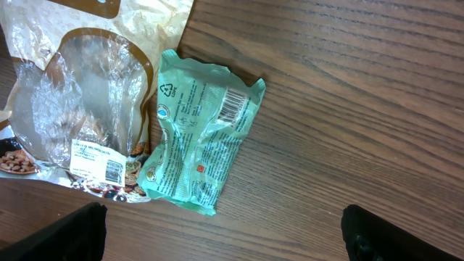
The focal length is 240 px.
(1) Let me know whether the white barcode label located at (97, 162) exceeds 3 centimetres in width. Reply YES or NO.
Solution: YES.
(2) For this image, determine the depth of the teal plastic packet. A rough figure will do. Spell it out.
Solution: Seventeen centimetres.
